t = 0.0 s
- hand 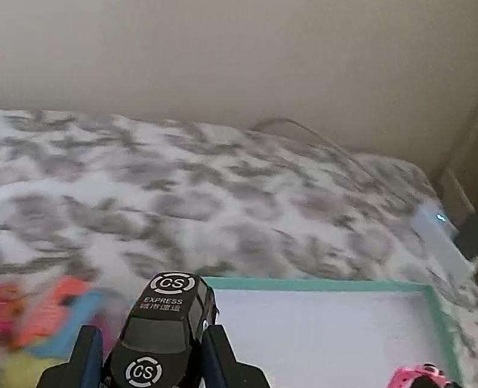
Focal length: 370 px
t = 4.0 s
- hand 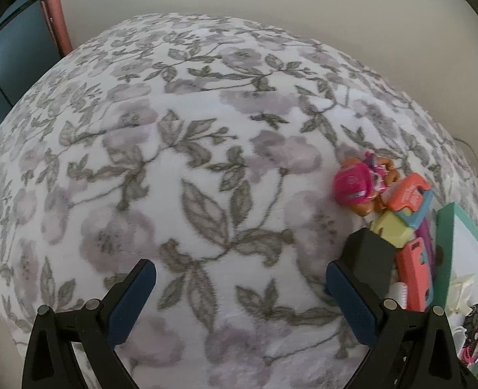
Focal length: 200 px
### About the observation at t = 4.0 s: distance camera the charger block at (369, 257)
The charger block at (369, 257) sits about 11.4 cm away.

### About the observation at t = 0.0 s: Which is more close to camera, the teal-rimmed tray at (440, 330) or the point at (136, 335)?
The point at (136, 335) sits closer.

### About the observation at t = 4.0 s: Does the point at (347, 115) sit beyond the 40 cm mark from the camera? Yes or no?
No.

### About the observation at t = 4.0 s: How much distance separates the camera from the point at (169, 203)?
Maybe 15.0 cm.

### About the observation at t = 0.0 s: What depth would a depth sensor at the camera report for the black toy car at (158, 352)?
Its depth is about 10.0 cm.

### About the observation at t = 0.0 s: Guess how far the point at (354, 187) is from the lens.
It's roughly 48.9 cm from the lens.

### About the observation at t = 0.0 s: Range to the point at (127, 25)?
Somewhere near 42.2 cm.

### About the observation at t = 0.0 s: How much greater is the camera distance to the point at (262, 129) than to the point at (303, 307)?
Around 22.4 cm deeper.

